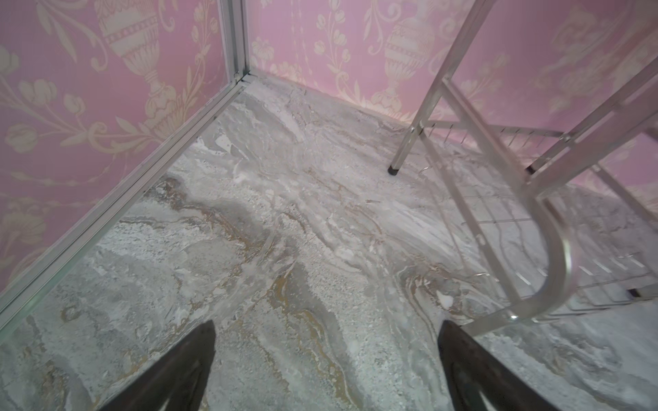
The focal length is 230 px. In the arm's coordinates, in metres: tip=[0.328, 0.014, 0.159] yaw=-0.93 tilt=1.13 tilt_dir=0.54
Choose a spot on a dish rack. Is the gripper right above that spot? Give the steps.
Dish rack: pixel (559, 256)
Going straight down, the gripper lands at: (289, 366)
Offset right in the image ≈ 0.166 m
Offset up in the image ≈ 0.051 m
Image right, in the arm's axes = (cos(yaw), sin(yaw)) = (cos(-0.93), sin(-0.93)) = (0.598, -0.802)
Image up, in the arm's axes = (-sin(yaw), cos(yaw)) = (0.802, 0.598)
Move = offset right × image right + offset up × image up = 0.166 × (0.598, -0.802) + 0.051 × (0.802, 0.598) = (0.140, -0.103) m
Target = tip + move = (0.328, 0.014) + (0.140, -0.103) = (0.468, -0.089) m
Distance to move = √(0.140² + (-0.103)²) = 0.174 m
Lined up (within 0.02 m)? 0.174 ≥ 0.02, so no
